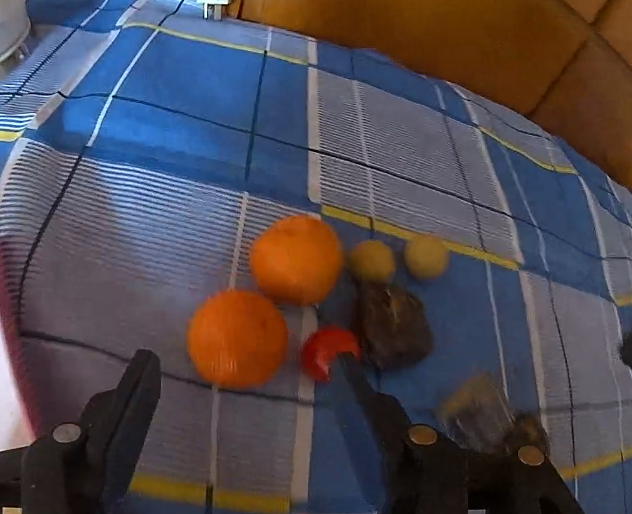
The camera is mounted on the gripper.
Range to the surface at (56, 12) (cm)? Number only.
25
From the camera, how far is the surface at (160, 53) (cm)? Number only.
24
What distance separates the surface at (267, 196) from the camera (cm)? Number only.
21
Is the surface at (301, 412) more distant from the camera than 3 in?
yes
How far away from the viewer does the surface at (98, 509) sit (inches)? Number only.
2
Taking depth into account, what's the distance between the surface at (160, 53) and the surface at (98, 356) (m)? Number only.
0.23
